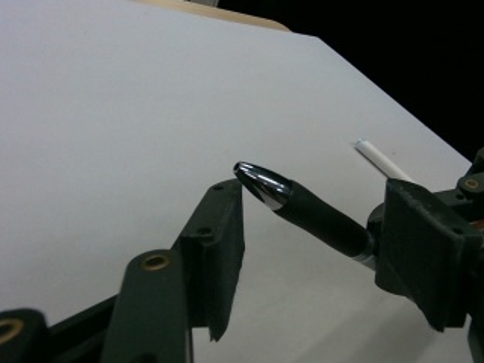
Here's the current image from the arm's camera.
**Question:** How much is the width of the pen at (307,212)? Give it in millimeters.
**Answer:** About 11 millimeters, judging by the image.

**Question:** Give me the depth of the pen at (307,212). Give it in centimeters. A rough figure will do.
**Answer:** 10 centimeters from the camera.

